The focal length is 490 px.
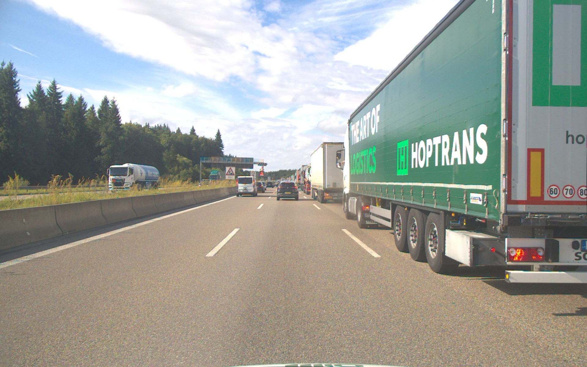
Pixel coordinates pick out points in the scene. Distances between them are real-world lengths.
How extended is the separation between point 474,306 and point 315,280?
2678mm

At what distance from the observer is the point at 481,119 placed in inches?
240

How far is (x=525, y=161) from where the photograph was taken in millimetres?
5795

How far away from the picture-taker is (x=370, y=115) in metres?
14.8

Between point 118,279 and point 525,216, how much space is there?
607cm

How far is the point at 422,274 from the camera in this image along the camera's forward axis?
27.5ft

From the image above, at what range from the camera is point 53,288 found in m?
7.18

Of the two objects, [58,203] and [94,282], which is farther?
[58,203]

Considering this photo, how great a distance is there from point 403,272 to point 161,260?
4654mm

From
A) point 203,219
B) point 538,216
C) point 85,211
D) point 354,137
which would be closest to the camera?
point 538,216

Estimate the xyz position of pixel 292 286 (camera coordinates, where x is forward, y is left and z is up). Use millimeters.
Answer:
(7285, 93, -1491)

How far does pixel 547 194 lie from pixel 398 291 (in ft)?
7.84

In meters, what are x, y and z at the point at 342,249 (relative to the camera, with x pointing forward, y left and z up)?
(11.38, -1.02, -1.52)

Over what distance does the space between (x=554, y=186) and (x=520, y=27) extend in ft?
5.96

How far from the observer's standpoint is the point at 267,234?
47.0 feet

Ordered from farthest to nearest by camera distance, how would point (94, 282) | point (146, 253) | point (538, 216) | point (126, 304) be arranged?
point (146, 253)
point (94, 282)
point (126, 304)
point (538, 216)

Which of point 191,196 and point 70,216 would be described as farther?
point 191,196

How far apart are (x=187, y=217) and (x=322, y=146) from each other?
1379 centimetres

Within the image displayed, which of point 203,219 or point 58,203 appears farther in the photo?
point 203,219

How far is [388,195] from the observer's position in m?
12.2

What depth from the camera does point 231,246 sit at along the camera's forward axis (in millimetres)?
11751

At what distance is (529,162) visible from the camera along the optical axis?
5768mm

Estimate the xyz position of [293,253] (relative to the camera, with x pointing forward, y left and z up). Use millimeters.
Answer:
(10642, 107, -1507)
